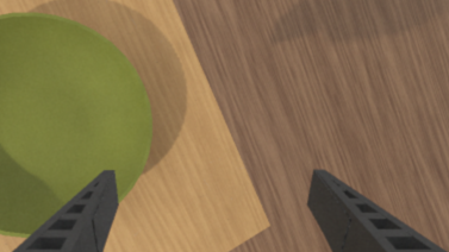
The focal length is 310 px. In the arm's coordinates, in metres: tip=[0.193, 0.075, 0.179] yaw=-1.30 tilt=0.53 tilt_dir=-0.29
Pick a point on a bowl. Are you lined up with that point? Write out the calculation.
Bowl: pixel (25, 119)
Where the gripper would land: (143, 165)
Offset right in the picture ≈ -0.104 m
Offset up in the picture ≈ 0.042 m
Picture right, in the arm's axes = (cos(yaw), sin(yaw)) = (cos(-1.30), sin(-1.30)) = (0.267, -0.964)
Picture up, in the arm's axes = (-sin(yaw), cos(yaw)) = (0.964, 0.267)
Move = offset right × picture right + offset up × picture up = -0.104 × (0.267, -0.964) + 0.042 × (0.964, 0.267) = (0.013, 0.111) m
Target = tip + move = (0.193, 0.075) + (0.013, 0.111) = (0.206, 0.186) m
Length of the move = √(0.013² + 0.111²) = 0.112 m
Lined up (within 0.02 m)? 0.112 ≥ 0.02, so no
